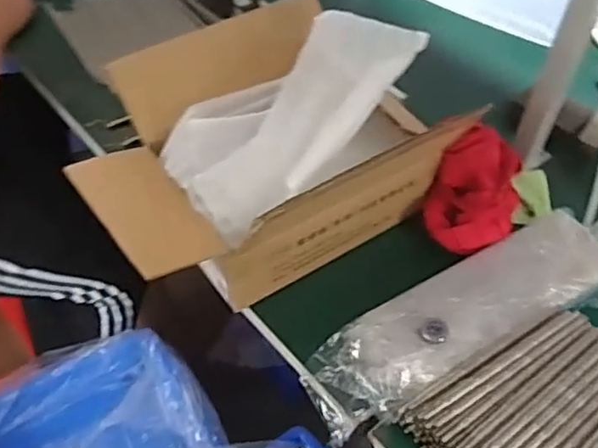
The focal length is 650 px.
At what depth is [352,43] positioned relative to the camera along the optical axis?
2.392 feet

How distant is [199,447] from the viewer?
969mm

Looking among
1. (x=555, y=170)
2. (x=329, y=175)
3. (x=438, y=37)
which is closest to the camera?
(x=329, y=175)

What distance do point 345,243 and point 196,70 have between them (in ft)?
0.88

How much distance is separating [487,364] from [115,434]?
0.68 m

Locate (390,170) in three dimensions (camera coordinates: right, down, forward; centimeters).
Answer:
(9.8, -5.7, 70.0)

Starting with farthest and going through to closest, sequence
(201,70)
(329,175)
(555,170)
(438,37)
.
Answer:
(438,37) → (555,170) → (201,70) → (329,175)

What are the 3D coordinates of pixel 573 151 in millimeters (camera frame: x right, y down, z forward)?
(367, -96, 880)

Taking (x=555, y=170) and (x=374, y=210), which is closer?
(x=374, y=210)

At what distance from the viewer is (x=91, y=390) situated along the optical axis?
105.7cm

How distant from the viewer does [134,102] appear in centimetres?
73.4

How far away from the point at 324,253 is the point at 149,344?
468mm

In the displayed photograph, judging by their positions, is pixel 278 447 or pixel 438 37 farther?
pixel 438 37

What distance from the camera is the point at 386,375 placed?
65.2 centimetres

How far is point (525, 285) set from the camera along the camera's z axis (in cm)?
72.5

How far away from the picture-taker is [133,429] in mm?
1071

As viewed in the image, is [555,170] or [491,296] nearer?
[491,296]

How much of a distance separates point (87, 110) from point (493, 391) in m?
0.78

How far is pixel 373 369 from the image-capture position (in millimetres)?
660

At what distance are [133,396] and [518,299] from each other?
684 millimetres

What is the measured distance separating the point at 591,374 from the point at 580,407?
1.55 inches

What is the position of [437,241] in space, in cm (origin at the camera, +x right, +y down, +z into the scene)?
(16.4, 2.1, 76.6)

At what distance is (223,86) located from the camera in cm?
77.6
